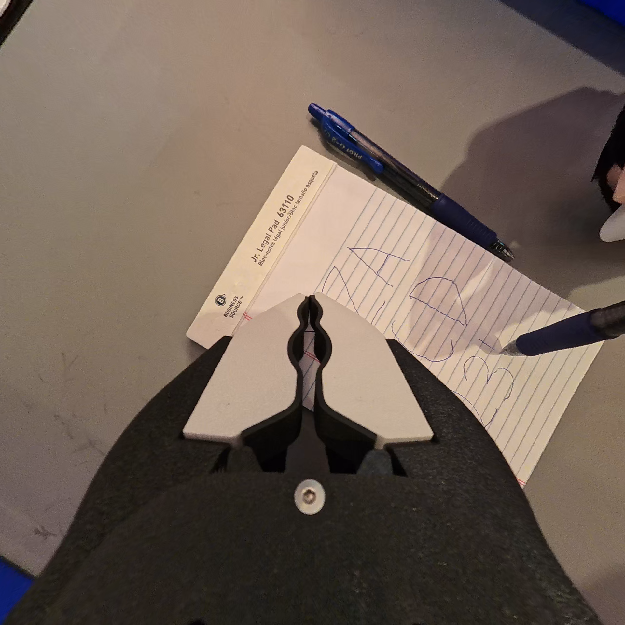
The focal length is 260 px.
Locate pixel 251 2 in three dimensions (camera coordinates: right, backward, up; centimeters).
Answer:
(-3.6, -15.6, 18.5)

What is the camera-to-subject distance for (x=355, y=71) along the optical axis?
15.6cm

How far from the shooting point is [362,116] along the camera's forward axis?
155 millimetres

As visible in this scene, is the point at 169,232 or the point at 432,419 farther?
the point at 169,232

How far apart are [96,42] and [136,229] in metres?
0.115

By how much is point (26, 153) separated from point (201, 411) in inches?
7.75

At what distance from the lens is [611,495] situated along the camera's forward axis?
14.7 cm

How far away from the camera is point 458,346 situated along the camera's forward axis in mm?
149

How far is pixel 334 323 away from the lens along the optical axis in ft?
0.343

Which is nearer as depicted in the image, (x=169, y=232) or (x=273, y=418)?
(x=273, y=418)

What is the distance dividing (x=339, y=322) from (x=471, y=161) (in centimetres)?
13.4

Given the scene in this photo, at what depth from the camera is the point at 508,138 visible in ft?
0.510

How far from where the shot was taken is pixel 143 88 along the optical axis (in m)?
0.153

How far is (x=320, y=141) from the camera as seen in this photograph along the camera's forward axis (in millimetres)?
154

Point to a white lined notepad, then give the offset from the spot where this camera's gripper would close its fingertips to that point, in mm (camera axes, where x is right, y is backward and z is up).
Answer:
[365, 236], offset (31, -6, 36)

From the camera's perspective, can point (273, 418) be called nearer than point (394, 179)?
Yes

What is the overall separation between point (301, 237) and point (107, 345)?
12.4 cm

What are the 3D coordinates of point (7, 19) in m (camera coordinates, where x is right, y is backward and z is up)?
(-0.179, -0.154, 0.172)
